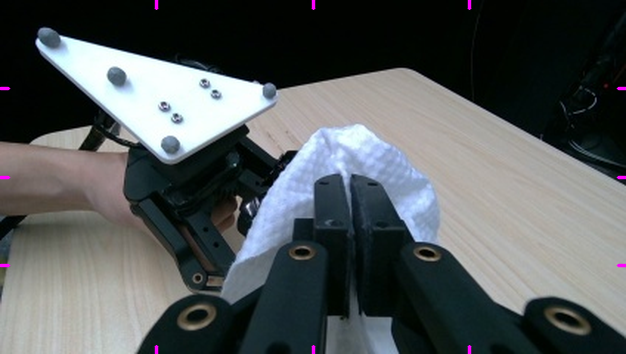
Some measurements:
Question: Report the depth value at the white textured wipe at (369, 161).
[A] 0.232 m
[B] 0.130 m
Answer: B

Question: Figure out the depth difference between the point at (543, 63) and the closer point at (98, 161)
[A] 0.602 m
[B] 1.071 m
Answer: B

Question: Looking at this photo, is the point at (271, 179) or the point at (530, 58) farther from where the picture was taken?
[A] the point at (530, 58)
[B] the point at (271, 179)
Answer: A

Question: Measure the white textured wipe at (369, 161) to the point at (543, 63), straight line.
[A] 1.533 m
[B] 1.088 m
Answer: A

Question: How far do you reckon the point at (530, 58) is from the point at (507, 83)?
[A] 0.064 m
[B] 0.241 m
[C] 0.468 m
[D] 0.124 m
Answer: D

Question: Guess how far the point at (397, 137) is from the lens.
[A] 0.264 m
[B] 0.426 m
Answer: B

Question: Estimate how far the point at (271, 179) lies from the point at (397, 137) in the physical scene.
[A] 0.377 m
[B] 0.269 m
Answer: B

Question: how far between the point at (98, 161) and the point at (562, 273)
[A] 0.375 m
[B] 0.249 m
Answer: A

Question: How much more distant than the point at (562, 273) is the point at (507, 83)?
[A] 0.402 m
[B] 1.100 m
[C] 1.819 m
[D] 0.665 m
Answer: B

